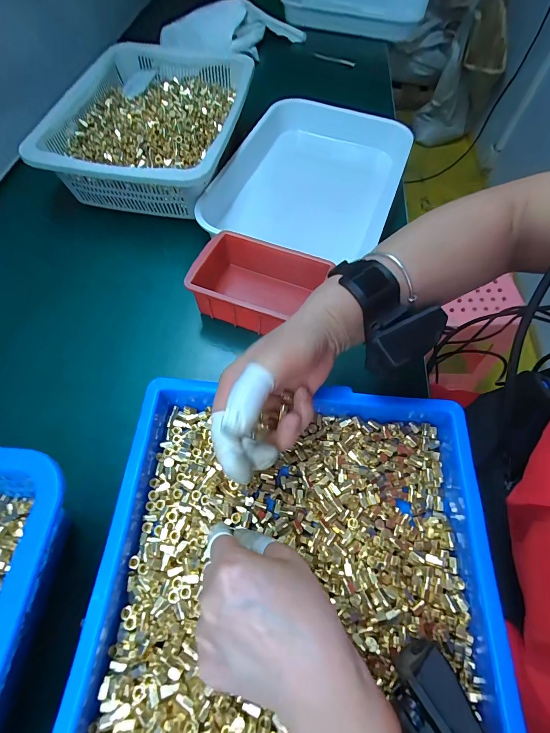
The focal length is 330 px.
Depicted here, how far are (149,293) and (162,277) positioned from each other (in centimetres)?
3.0

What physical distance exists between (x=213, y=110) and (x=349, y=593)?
601 mm

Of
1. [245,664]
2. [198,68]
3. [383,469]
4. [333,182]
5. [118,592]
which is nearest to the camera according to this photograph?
[245,664]

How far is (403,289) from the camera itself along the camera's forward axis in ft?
0.82

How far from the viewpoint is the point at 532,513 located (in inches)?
7.50

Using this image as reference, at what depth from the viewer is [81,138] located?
1.497ft

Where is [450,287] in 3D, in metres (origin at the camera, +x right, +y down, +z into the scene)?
(0.143, -0.064, 0.270)

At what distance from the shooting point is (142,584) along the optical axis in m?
0.26

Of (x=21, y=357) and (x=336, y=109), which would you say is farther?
(x=336, y=109)

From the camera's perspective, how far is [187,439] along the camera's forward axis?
313mm

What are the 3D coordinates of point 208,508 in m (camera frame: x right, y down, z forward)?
(-0.057, 0.123, 0.287)

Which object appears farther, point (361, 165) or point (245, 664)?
point (361, 165)

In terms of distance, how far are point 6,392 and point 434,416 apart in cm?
52.4

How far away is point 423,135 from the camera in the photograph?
184.5 centimetres

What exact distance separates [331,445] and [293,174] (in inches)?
21.71

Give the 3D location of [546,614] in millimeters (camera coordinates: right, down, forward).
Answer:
(140, 128, 171)

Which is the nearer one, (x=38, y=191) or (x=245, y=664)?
(x=245, y=664)

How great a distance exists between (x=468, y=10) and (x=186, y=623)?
2971 mm

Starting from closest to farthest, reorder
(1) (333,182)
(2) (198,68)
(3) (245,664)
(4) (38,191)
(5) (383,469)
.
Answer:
1. (3) (245,664)
2. (5) (383,469)
3. (4) (38,191)
4. (2) (198,68)
5. (1) (333,182)

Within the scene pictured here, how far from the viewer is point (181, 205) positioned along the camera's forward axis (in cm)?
44.5

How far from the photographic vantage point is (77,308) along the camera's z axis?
459 millimetres

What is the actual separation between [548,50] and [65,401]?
270.6 cm

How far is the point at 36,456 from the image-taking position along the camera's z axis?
22.7 cm
